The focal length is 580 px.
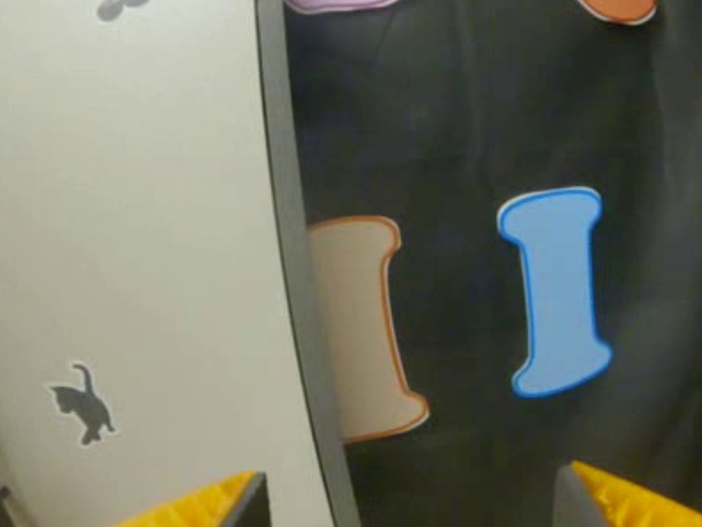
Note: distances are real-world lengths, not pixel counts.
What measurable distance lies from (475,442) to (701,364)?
36.4 cm

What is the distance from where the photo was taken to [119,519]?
0.32m

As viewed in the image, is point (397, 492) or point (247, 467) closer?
point (247, 467)

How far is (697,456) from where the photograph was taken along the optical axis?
30.33 inches

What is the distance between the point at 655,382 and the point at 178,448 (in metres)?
0.68

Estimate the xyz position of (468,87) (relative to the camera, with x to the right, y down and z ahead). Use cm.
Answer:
(14.3, -24.6, 66.6)

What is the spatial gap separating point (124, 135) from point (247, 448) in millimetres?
222

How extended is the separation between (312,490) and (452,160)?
1.566 feet

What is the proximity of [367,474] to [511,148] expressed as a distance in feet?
1.69

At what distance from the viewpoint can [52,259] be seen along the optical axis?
306mm

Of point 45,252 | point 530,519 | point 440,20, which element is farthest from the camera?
point 530,519

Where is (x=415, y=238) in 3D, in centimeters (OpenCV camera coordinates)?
(7.7, -3.4, 68.3)

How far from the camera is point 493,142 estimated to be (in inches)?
26.61

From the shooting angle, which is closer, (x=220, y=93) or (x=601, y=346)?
(x=220, y=93)

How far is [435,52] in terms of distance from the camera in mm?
662

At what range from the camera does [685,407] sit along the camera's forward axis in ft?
2.43

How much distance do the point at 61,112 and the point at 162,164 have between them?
7.6cm

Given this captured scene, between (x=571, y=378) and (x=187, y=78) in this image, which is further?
(x=571, y=378)

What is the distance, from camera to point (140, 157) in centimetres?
31.1

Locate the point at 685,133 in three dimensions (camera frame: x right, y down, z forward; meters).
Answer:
(0.463, -0.204, 0.682)

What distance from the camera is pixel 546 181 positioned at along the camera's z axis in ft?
2.26

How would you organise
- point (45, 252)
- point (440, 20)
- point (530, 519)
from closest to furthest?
point (45, 252) → point (440, 20) → point (530, 519)

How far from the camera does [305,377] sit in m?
0.33
